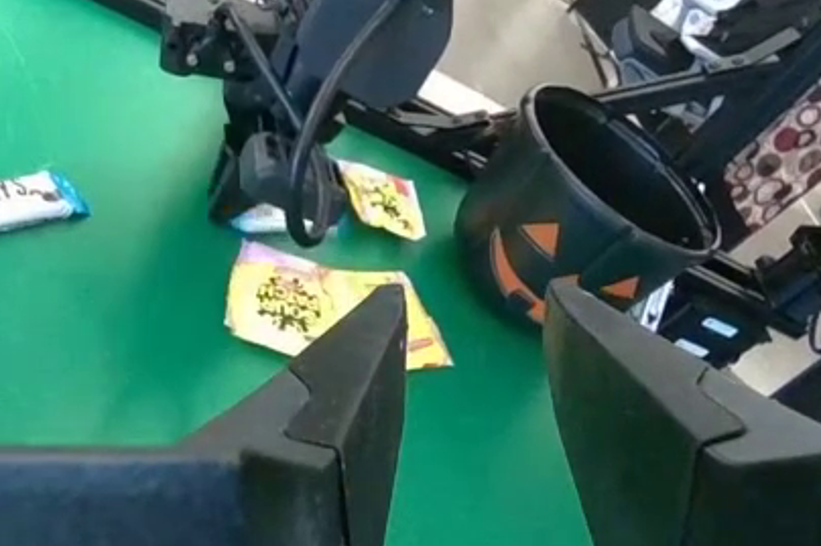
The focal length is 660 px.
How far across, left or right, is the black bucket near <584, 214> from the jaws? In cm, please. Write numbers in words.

nine centimetres to the right

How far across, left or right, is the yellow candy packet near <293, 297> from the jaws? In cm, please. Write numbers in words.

nine centimetres to the left

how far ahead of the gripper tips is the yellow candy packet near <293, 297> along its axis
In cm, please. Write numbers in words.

twenty-six centimetres

